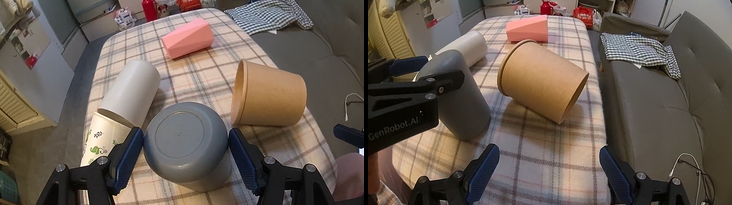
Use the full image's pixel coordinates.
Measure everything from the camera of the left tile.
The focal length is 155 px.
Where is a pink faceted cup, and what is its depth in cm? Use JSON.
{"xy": [188, 38], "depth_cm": 29.0}
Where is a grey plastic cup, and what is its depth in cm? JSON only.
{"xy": [186, 142], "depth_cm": 9.6}
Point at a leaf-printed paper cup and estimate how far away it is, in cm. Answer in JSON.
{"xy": [101, 144], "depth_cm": 15.8}
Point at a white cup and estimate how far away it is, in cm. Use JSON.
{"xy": [131, 92], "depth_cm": 20.4}
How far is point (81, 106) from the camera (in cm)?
99.1
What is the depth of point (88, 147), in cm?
15.7
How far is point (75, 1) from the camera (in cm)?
121.7
